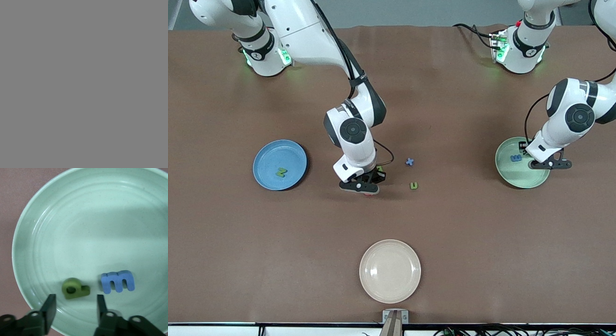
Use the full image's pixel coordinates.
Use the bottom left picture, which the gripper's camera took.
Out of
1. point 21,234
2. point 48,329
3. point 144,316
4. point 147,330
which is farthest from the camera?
point 144,316

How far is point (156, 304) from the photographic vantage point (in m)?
0.172

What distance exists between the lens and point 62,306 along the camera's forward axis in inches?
7.50

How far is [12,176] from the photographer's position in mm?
157

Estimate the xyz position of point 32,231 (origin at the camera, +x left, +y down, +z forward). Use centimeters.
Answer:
(5.6, -2.2, 15.8)

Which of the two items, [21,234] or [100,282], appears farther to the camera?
[100,282]

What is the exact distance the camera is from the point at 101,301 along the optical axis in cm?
14.2

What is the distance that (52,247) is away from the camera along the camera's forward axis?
6.70 inches

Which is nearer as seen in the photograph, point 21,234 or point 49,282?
point 21,234

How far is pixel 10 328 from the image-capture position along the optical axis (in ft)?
0.342

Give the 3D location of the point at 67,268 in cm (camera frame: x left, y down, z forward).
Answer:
(2.0, 2.0, 17.7)

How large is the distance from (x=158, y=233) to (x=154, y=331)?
0.097 metres

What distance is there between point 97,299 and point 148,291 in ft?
0.221

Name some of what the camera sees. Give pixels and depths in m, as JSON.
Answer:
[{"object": "green plate", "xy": [87, 209], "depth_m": 0.154}]

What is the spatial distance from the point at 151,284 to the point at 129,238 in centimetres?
6.2

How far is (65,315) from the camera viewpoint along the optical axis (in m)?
0.190

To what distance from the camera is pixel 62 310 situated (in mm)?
190

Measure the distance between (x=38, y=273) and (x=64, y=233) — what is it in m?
0.059
